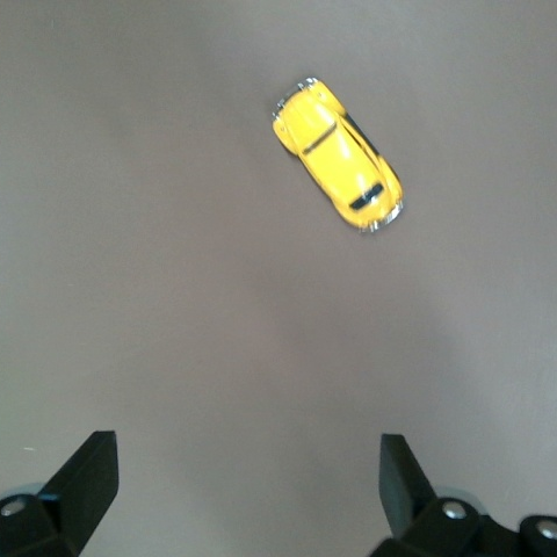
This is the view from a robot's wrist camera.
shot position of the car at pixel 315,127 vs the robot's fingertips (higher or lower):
higher
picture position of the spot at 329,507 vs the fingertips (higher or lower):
lower
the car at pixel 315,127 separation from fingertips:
0.20 meters
